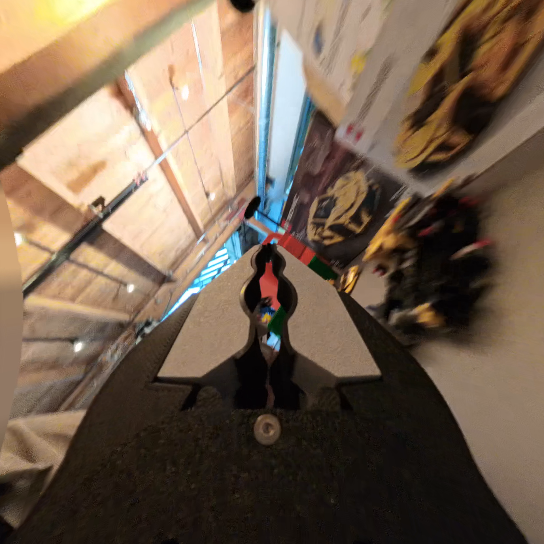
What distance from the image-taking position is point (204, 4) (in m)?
1.931

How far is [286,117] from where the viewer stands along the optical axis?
14.413ft

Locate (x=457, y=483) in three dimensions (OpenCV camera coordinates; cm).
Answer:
(3.7, 4.2, 4.5)

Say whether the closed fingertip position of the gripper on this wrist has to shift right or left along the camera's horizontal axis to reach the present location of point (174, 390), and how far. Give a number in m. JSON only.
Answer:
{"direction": "left", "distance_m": 0.025}

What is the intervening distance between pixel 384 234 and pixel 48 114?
241.7cm

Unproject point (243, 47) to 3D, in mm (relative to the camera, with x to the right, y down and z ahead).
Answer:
(-432, -3446, 3498)

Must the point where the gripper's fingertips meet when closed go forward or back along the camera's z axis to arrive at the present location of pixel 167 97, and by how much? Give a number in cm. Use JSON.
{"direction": "forward", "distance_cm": 278.8}

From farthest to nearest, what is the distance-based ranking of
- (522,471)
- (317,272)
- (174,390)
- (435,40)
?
(317,272) > (435,40) > (522,471) > (174,390)

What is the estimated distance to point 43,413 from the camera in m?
4.249

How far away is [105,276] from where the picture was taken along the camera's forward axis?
381.1 centimetres

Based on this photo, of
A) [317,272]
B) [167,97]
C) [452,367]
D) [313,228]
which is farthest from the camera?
[167,97]

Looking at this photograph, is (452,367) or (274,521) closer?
(274,521)

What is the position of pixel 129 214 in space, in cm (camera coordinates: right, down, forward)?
(-218.0, -88.4, 350.1)

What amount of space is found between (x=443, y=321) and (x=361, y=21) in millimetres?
395

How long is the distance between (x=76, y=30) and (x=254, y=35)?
2.633 metres

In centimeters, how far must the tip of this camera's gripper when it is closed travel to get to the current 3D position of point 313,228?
56.2

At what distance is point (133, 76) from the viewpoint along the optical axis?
2.267 metres

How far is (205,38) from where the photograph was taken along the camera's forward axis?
2.901 meters

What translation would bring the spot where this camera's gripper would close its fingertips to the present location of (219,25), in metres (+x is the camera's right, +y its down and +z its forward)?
(-0.686, -3.195, 2.815)

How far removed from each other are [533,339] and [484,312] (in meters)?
0.038

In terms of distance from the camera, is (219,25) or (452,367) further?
(219,25)

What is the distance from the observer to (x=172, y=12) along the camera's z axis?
1851 millimetres

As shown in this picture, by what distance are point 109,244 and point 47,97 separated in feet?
7.595

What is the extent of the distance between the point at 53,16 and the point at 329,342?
2.506 m

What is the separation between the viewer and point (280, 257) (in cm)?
11.9

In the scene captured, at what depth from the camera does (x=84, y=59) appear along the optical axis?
160.8 centimetres

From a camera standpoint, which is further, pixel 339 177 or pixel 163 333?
pixel 339 177
